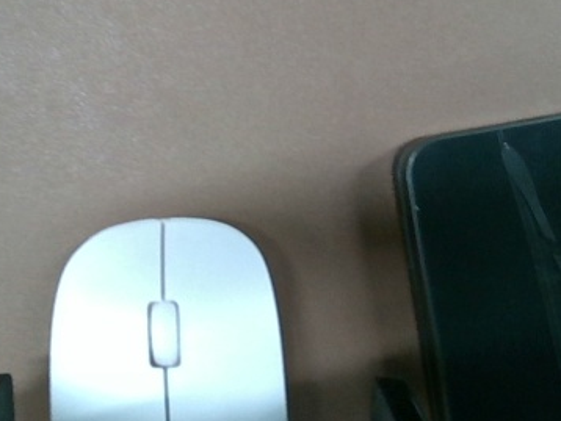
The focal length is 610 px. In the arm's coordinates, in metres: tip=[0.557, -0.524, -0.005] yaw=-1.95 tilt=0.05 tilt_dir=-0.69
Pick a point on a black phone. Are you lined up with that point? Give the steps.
Black phone: pixel (555, 273)
Where the gripper would land: (194, 391)
Gap right in the image ≈ 0.093 m
Gap up in the image ≈ 0.033 m
Image right, in the arm's axes = (cos(yaw), sin(yaw)) = (cos(-1.95), sin(-1.95)) = (-0.370, -0.929)
Image up, in the arm's axes = (-sin(yaw), cos(yaw)) = (0.929, -0.370)
Move = gap right · image right + gap up · image up = 0.093 · (-0.370, -0.929) + 0.033 · (0.929, -0.370) = (-0.004, -0.099) m
New position = tip + move = (0.557, -0.524) + (-0.004, -0.099) = (0.553, -0.623) m
Length of the move = √((-0.004)² + (-0.099)²) = 0.099 m
Lined up (within 0.02 m)? 0.099 ≥ 0.02, so no
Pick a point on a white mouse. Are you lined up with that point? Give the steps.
White mouse: pixel (168, 381)
Where the gripper would land: (194, 391)
Gap right in the image ≈ -0.004 m
Gap up in the image ≈ 0.011 m
Image right, in the arm's axes = (cos(yaw), sin(yaw)) = (cos(-1.95), sin(-1.95)) = (-0.370, -0.929)
Image up, in the arm's axes = (-sin(yaw), cos(yaw)) = (0.929, -0.370)
Move = gap right · image right + gap up · image up = -0.004 · (-0.370, -0.929) + 0.011 · (0.929, -0.370) = (0.012, 0.000) m
New position = tip + move = (0.557, -0.524) + (0.012, 0.000) = (0.569, -0.524) m
Length of the move = √(0.012² + 0.000²) = 0.012 m
Lined up (within 0.02 m)? 0.012 < 0.02, so yes
